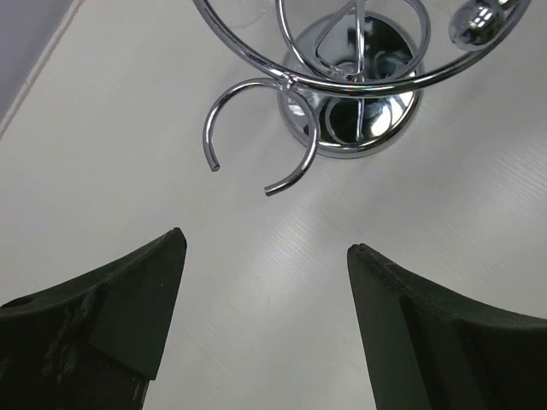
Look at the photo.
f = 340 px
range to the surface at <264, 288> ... 379 mm
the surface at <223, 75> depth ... 384 mm
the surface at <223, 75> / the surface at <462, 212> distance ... 296 mm
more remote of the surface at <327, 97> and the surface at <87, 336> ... the surface at <327, 97>
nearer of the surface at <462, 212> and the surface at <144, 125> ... the surface at <462, 212>
